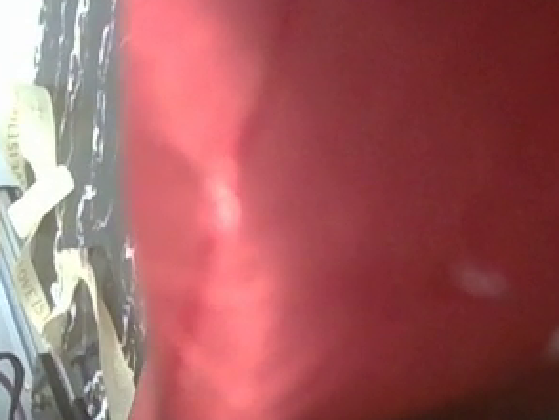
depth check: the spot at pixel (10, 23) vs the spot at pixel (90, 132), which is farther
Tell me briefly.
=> the spot at pixel (10, 23)
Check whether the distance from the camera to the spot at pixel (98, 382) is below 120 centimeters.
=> Yes.
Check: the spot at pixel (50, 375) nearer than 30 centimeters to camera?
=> No.
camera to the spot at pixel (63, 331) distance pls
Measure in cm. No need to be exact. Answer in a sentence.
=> That's 62 centimeters.
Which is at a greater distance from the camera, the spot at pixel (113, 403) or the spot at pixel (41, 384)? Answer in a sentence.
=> That's the spot at pixel (41, 384).
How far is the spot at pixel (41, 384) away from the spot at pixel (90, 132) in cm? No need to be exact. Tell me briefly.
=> Close to 26 centimeters.
